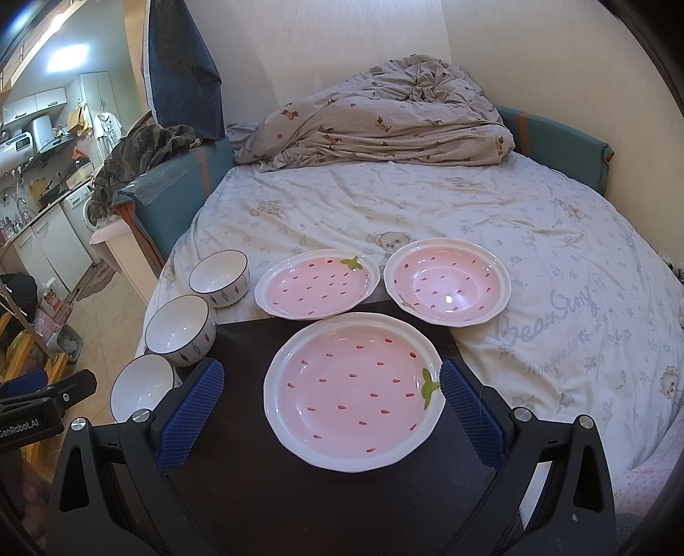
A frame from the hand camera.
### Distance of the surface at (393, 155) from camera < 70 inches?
yes

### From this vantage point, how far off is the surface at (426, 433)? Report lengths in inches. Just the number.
8.1

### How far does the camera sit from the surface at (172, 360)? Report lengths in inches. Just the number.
11.7

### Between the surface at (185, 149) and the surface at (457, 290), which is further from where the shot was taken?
surface at (185, 149)

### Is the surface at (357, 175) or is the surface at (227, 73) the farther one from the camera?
surface at (227, 73)

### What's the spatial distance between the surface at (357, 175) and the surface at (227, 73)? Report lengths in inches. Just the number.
49.3

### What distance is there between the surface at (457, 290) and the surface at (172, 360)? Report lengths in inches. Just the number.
16.7

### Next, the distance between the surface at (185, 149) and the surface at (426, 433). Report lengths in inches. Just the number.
37.0

